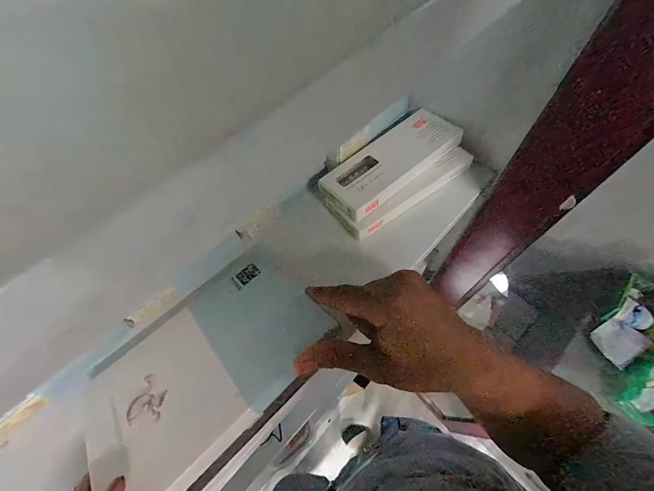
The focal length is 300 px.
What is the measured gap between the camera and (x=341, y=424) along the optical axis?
4.009 ft

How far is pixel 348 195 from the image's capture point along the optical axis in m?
0.328

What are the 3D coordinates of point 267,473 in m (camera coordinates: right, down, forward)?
(-0.151, 0.578, 0.750)

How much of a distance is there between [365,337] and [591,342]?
949 mm

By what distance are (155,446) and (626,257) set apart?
3.961 feet

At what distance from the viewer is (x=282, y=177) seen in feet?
1.215

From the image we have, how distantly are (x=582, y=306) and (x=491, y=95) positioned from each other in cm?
102.1

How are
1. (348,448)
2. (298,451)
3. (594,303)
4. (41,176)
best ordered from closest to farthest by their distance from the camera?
(41,176) < (298,451) < (594,303) < (348,448)

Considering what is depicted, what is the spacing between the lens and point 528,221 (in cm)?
36.1

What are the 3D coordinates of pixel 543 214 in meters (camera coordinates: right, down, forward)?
(0.247, -0.035, 0.336)

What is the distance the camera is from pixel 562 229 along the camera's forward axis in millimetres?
979

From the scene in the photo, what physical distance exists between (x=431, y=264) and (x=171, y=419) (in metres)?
0.492

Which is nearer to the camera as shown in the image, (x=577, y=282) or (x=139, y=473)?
(x=139, y=473)

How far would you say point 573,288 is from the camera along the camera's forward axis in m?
1.006

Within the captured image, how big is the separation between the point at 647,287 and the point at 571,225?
0.269m

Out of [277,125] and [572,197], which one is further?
[277,125]

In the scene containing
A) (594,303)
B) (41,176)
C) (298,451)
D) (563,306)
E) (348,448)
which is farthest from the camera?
(348,448)

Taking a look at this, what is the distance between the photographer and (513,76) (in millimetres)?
283

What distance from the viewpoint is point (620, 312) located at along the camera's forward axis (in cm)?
84.0

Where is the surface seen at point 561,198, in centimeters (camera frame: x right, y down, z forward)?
(24.2, -4.9, 30.5)

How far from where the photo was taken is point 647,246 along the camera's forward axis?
80.1 centimetres

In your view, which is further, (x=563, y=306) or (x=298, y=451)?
(x=563, y=306)

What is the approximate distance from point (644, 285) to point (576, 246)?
19.9 cm
